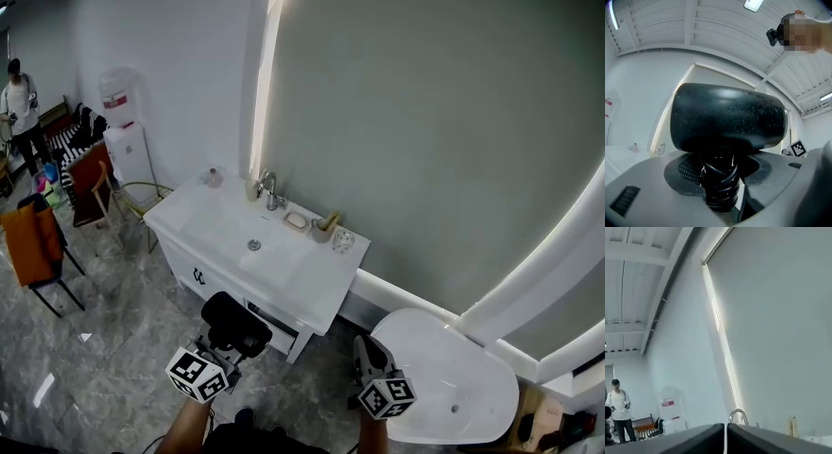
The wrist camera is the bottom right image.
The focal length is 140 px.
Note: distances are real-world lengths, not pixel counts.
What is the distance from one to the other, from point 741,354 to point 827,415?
769 millimetres

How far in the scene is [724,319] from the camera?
1.345 metres

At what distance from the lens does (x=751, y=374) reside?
1080 millimetres

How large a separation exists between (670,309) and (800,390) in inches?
79.91

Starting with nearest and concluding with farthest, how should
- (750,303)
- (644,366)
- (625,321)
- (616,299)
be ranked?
(750,303), (616,299), (625,321), (644,366)

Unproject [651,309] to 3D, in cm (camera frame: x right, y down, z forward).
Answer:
(-120.9, -56.4, 241.4)

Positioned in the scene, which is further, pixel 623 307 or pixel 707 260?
pixel 623 307

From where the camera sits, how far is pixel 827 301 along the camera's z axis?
2.118 ft

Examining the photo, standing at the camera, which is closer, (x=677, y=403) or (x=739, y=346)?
(x=739, y=346)

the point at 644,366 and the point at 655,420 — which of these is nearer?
the point at 655,420

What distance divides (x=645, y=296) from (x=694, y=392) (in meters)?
1.885

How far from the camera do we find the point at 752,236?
1.045 m

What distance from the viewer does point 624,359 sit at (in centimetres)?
393.8

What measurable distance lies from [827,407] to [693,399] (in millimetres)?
1414

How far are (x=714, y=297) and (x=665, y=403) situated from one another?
5.217 ft

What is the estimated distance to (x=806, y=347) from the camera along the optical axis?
746mm

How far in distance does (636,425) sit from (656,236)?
447.3 cm

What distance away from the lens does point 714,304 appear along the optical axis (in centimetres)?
143.0

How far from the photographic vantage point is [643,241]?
4.740ft

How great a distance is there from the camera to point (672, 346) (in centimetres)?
212.6

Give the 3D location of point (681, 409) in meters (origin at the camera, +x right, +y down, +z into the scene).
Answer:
(-0.557, 1.006, 1.901)

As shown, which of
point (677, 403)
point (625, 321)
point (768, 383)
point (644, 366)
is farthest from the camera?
point (644, 366)

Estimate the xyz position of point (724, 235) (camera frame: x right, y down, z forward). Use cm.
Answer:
(4.8, -108.9, 130.0)
